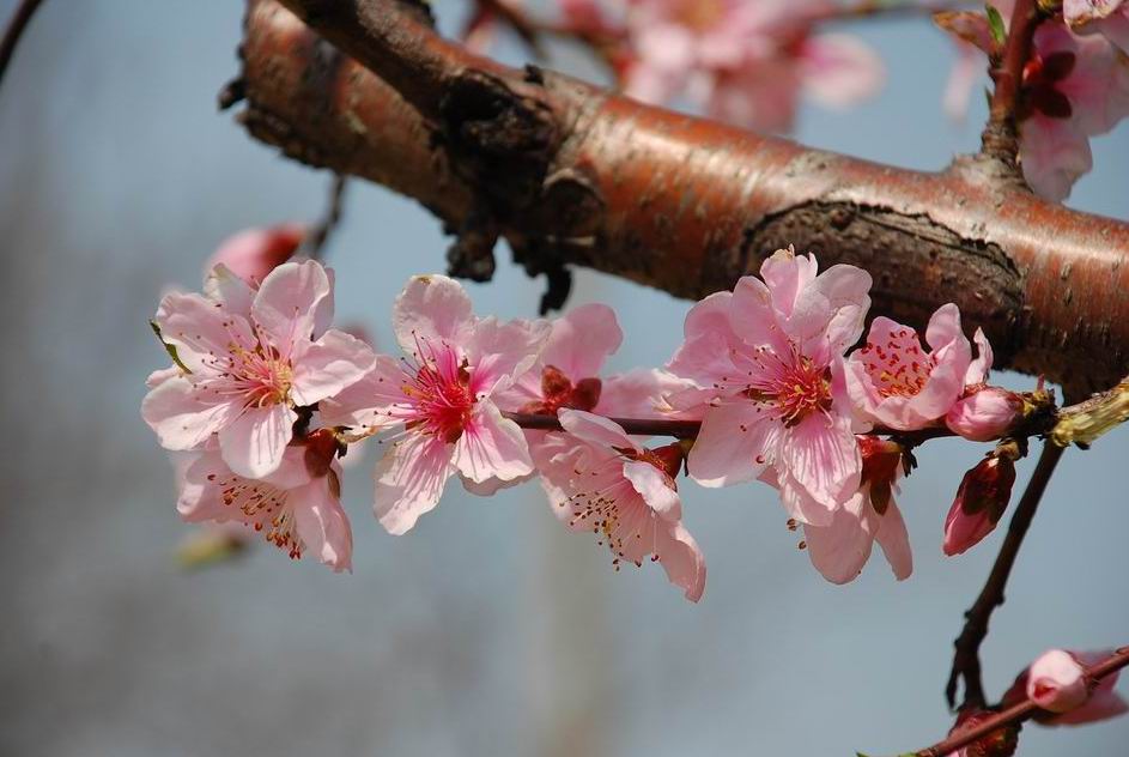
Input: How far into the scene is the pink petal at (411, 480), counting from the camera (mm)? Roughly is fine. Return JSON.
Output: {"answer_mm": 250}
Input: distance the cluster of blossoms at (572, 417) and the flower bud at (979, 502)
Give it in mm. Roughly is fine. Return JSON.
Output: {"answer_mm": 55}
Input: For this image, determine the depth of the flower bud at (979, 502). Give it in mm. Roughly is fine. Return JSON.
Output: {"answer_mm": 236}
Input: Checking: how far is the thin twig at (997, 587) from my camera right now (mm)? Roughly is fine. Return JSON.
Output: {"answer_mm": 259}
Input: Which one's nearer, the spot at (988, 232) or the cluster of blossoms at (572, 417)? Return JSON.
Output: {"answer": "cluster of blossoms at (572, 417)"}
